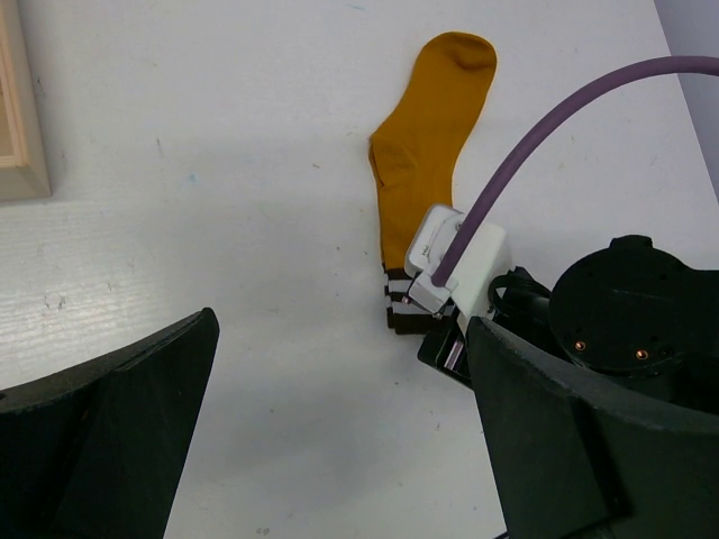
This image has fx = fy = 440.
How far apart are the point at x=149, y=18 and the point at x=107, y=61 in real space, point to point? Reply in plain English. 5 cm or so.
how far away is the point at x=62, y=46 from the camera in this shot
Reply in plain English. Somewhere near 32 cm.
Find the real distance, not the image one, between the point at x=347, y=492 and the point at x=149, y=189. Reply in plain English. The distance is about 28 cm.
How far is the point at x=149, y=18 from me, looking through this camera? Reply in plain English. Estimated at 35 cm.
